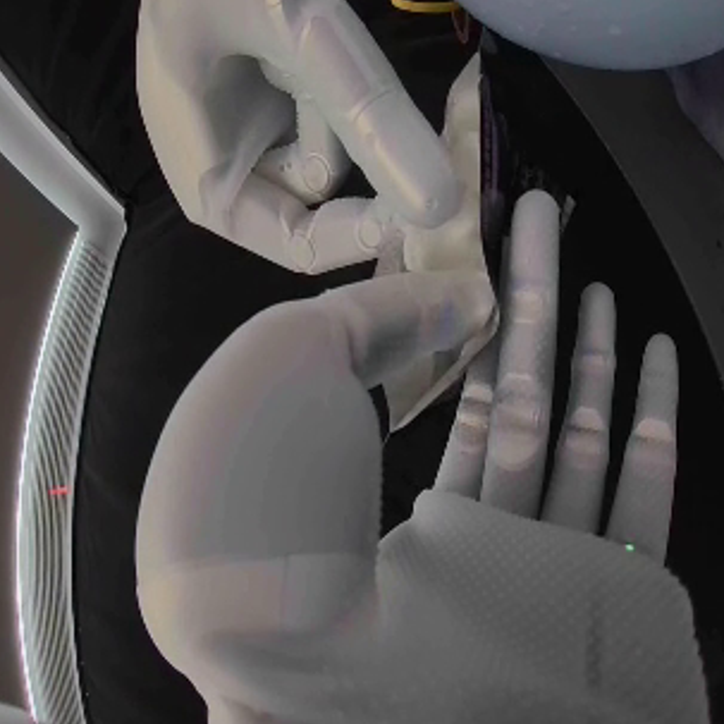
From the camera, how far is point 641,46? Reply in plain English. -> Along the camera's viewing axis, point 641,46 is 2.3 inches out.
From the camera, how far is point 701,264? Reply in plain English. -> Along the camera's viewing axis, point 701,264 is 6.0 inches out.
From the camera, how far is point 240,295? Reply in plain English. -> Along the camera's viewing axis, point 240,295 is 32.2 inches out.
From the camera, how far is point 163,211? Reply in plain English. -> Along the camera's viewing axis, point 163,211 is 44.2 inches out.
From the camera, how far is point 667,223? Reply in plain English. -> Along the camera's viewing axis, point 667,223 is 7.0 inches out.
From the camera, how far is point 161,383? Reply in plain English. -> Along the camera's viewing axis, point 161,383 is 33.4 inches out.
